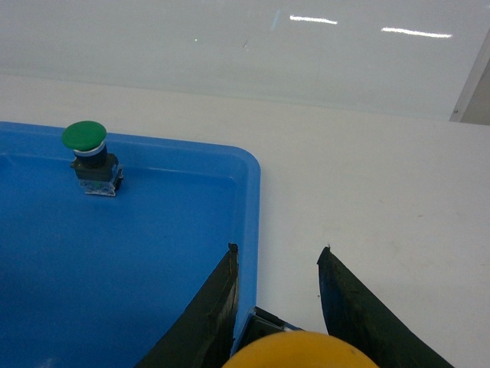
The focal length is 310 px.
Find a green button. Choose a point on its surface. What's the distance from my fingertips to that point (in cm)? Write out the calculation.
Where the fingertips would meet: pixel (277, 261), depth ≈ 10.1 cm
Green button: pixel (84, 136), depth ≈ 27.3 cm
Forward = object depth - fingertip depth = 27.3 - 10.1 = 17.2 cm
Right of the fingertips ≈ -15.6 cm
Down from the fingertips ≈ -7.2 cm
Distance = sqrt(forward^2 + right^2 + down^2) = sqrt(17.2^2 + (-15.6)^2 + (-7.2)^2) = 24.3 cm
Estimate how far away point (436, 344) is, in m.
0.259
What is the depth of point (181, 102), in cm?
45.9
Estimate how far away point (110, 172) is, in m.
0.301
